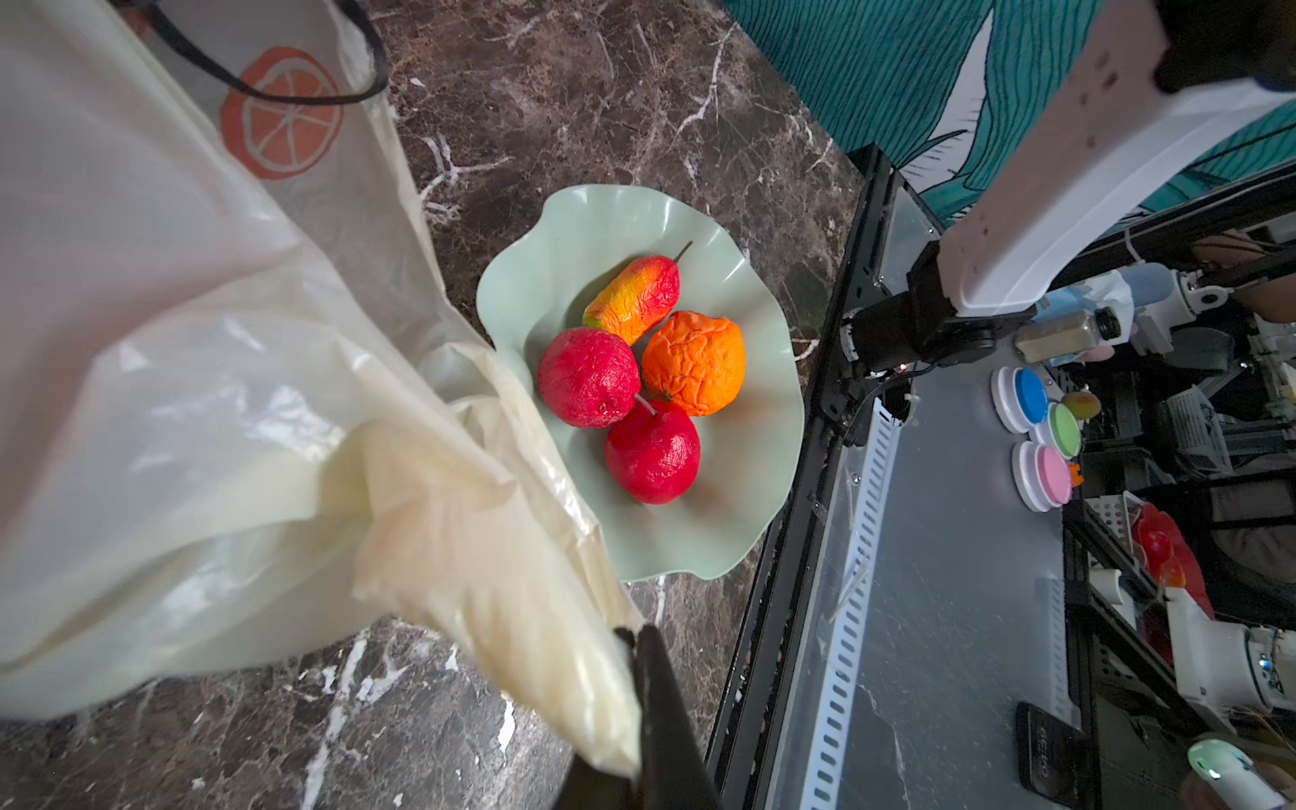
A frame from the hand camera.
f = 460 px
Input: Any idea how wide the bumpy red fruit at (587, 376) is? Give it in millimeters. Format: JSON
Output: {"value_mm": 57}
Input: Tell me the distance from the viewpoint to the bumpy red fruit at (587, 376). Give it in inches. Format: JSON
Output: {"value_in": 10}
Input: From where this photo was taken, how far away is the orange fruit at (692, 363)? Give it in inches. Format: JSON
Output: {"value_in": 11}
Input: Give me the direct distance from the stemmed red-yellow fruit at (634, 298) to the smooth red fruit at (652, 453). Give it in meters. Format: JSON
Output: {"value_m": 0.09}
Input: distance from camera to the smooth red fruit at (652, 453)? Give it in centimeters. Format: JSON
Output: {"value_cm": 26}
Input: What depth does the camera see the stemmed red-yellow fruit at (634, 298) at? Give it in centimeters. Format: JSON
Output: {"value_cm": 29}
